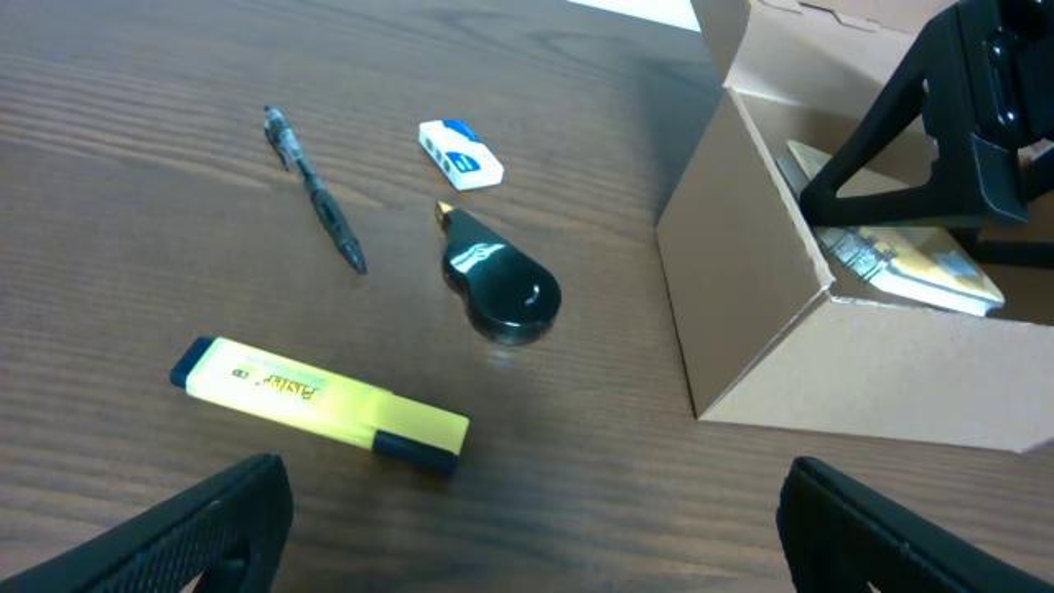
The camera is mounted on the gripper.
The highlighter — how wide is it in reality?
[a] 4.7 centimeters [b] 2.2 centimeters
[b] 2.2 centimeters
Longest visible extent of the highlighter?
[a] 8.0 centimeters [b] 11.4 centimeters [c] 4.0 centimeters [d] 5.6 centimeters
[b] 11.4 centimeters
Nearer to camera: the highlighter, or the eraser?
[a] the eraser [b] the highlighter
[b] the highlighter
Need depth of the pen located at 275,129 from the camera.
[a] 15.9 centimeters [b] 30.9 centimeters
[b] 30.9 centimeters
